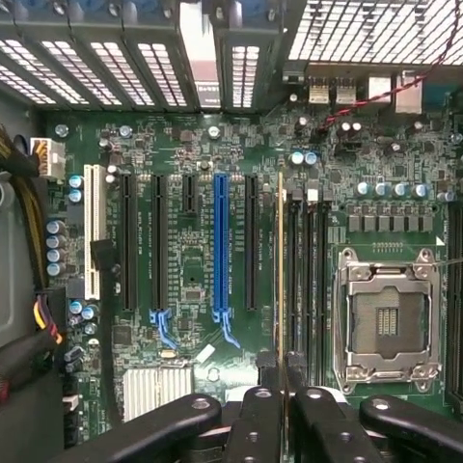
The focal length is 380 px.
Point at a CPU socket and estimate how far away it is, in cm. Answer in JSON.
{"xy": [386, 317], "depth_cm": 26.4}
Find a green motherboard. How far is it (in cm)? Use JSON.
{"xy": [372, 183], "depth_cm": 26.3}
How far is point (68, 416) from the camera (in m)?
0.247
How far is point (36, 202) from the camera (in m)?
0.231
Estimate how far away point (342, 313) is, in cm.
26.3
